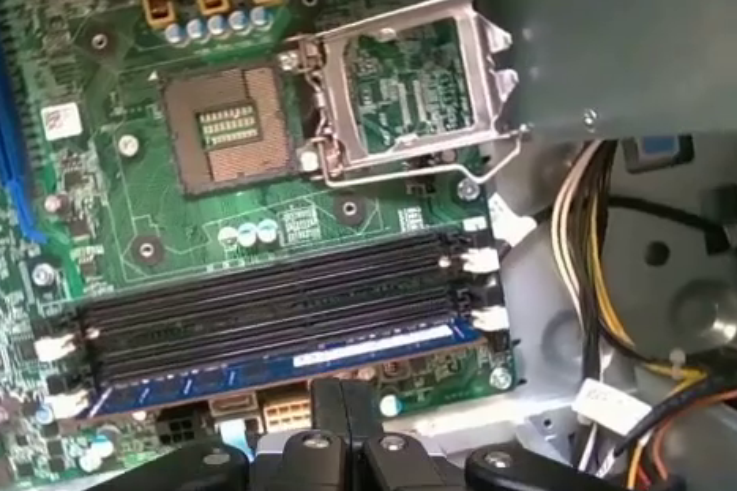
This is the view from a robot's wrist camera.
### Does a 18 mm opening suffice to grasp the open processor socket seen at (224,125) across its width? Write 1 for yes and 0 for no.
0

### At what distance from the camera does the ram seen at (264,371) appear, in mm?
206 mm

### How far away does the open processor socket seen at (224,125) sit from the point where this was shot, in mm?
220 mm

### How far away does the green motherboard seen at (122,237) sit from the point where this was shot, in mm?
224 mm

